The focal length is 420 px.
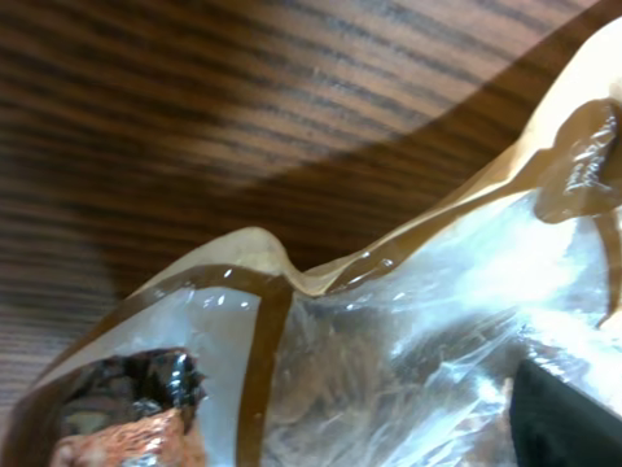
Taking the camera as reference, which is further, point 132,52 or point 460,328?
point 460,328

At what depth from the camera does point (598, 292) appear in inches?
3.72

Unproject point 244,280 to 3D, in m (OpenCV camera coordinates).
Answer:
(-0.012, 0.009, 0.077)

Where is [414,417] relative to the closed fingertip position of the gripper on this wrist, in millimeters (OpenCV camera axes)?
(21, 10, 3)

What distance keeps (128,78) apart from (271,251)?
36 millimetres

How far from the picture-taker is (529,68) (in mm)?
70

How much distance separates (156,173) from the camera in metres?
0.07

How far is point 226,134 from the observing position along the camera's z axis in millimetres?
68

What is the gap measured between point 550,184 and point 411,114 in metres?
0.03

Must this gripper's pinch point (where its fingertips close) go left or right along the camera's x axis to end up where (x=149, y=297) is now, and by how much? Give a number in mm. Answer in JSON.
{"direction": "left", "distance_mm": 33}

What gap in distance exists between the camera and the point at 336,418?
0.09 meters

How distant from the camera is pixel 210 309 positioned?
0.08 meters

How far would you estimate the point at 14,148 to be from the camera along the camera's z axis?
0.212 feet

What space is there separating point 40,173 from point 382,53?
2.22 inches

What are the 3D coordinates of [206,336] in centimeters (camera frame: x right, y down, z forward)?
(-1.9, 1.9, 8.0)

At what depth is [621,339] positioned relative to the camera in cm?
10.6

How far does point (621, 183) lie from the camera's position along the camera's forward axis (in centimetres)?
8.2

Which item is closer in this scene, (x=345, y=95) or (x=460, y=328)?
(x=345, y=95)

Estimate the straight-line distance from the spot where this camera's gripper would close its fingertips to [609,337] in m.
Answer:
0.07

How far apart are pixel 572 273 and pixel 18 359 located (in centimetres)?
11.8

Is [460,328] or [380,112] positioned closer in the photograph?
[380,112]

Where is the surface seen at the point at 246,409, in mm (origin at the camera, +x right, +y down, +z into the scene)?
(-13, 36, 87)
